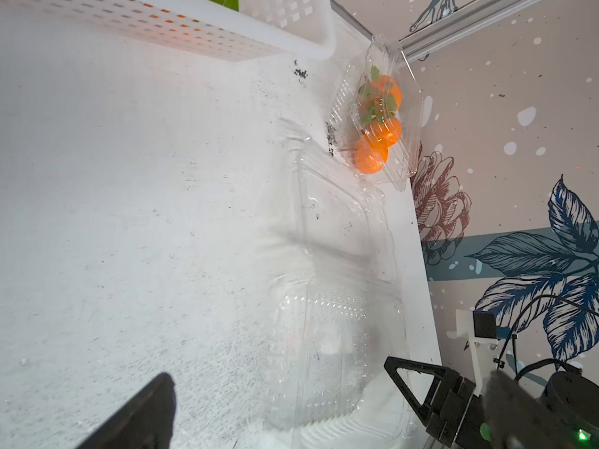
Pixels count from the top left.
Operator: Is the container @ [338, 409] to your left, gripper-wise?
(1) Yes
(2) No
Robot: (2) No
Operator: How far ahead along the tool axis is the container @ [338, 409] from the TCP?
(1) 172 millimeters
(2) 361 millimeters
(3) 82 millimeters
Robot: (1) 172 millimeters
